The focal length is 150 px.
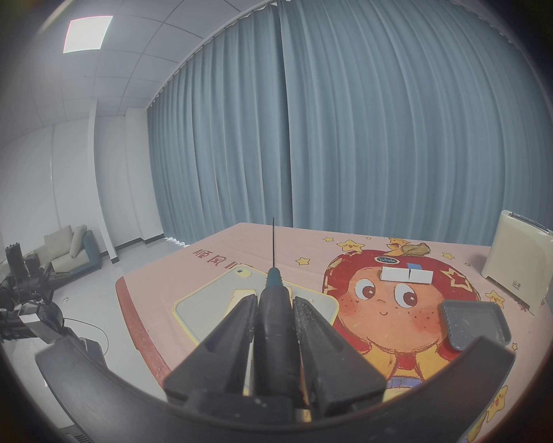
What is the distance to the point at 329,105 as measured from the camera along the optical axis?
0.815 metres

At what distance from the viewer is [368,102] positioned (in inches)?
26.70

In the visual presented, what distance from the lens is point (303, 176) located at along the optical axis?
1023mm

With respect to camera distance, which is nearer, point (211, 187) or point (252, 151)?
point (252, 151)

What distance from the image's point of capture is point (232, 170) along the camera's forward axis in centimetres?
137.3

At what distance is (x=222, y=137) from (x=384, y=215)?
1548 mm

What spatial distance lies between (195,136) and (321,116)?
56.41 inches

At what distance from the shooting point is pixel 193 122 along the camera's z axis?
144.0cm

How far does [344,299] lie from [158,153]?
3175mm

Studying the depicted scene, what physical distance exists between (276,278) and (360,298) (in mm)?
224

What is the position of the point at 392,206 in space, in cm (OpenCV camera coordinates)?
(72.9, -9.7, 79.6)

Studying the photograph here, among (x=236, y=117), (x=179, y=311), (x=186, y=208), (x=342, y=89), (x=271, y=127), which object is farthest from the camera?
(x=186, y=208)

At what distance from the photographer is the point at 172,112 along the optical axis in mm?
1606

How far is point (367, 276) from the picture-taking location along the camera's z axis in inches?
11.16

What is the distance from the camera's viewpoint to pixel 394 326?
6.25 inches

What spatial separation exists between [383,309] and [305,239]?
32.4cm

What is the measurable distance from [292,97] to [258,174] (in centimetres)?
64.8

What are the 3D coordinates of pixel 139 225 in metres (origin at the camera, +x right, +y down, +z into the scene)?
(-2.881, 0.066, 2.452)

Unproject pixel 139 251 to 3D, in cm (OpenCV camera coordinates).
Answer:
(-267.7, 56.7, 224.8)

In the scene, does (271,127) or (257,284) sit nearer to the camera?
(257,284)

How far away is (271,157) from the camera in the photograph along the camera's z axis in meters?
1.097

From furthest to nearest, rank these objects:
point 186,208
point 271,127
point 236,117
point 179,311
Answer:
point 186,208 > point 236,117 > point 271,127 > point 179,311

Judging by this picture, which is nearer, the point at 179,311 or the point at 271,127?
the point at 179,311
